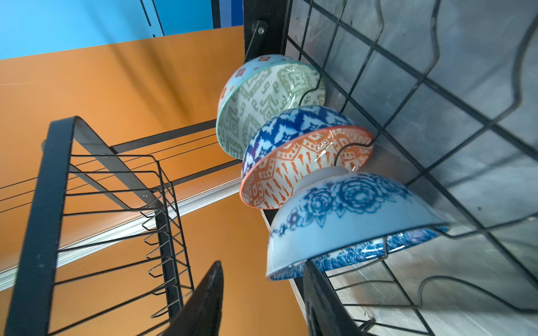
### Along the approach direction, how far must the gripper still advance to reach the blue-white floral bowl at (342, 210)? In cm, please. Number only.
1.3

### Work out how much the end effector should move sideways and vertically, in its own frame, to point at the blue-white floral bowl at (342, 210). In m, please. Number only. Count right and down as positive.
+0.042, -0.025

